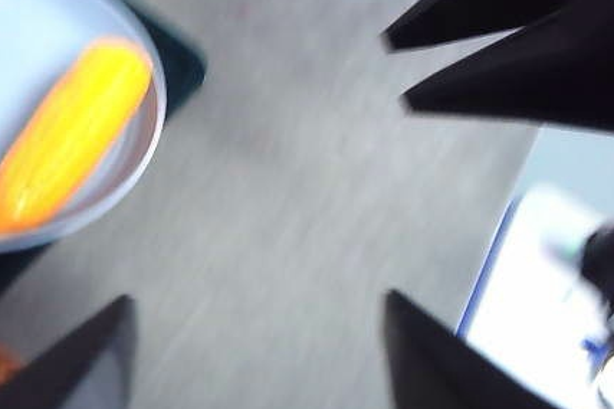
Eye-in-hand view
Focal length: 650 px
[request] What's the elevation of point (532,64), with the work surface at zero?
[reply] around 24 cm
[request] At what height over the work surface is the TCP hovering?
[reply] around 26 cm
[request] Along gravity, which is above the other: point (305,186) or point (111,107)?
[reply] point (111,107)
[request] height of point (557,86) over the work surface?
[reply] around 24 cm
